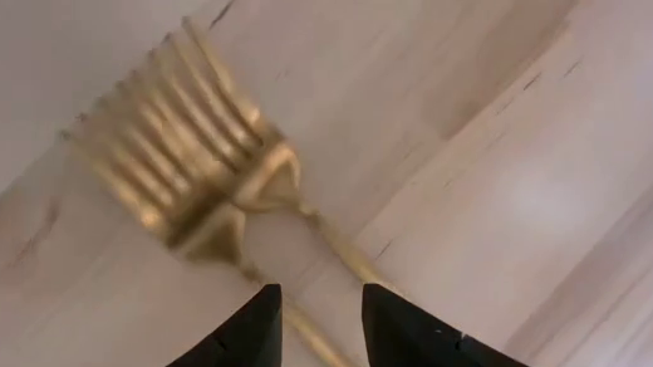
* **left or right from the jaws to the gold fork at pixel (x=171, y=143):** Left.
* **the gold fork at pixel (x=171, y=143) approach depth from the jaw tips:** 0.028 m.
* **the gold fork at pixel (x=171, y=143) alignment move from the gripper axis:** Left 0.046 m, up 0.036 m.
